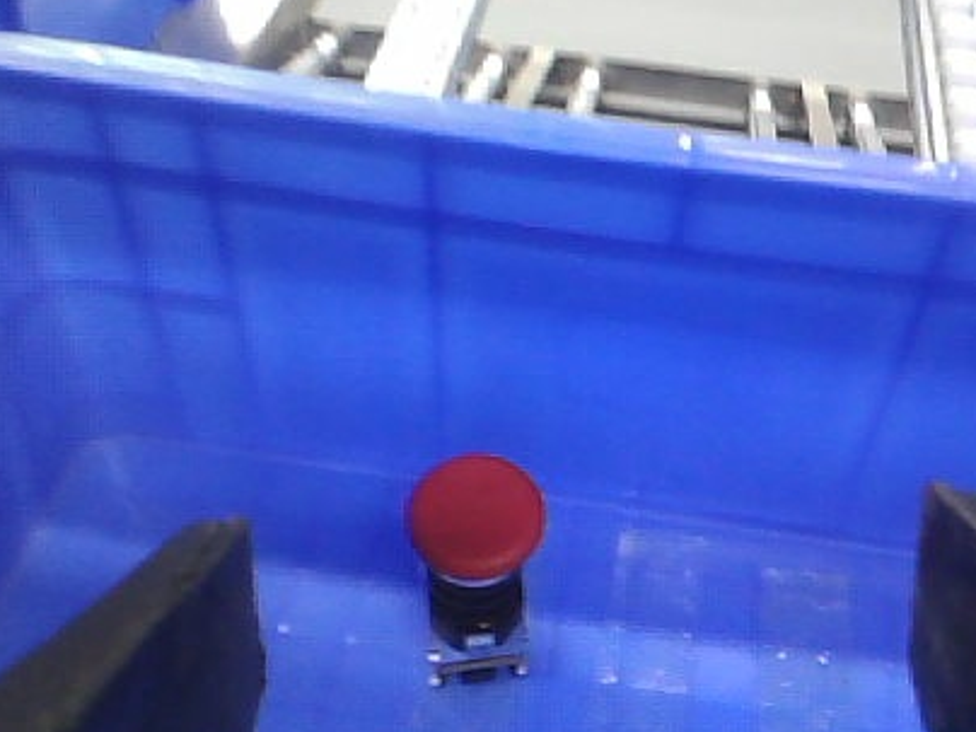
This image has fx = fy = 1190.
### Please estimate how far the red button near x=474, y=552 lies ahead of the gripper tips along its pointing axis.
0.18 m

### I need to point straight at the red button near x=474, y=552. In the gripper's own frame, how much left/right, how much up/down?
left by 0.03 m and down by 0.11 m

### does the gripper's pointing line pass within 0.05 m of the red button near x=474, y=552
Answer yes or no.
no

